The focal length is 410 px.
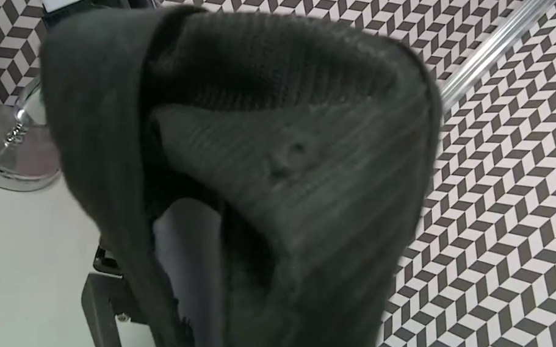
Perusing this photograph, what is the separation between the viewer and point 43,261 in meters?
0.531

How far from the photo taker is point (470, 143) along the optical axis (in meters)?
0.754

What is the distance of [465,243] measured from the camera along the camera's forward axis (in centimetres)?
68.6

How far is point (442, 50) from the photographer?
77.8 centimetres

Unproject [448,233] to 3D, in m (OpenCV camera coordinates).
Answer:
(0.271, 0.083, 0.714)

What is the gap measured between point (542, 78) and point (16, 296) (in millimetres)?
823

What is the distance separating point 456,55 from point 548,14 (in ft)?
0.532

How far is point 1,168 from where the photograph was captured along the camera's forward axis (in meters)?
0.544

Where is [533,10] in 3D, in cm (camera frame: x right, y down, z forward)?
(46.0, -28.3, 75.9)

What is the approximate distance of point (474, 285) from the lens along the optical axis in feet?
2.132

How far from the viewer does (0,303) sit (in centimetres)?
45.1

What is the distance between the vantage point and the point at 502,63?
777 millimetres

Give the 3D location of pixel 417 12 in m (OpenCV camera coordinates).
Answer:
(0.247, -0.272, 0.726)

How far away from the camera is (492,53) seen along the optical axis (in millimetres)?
782
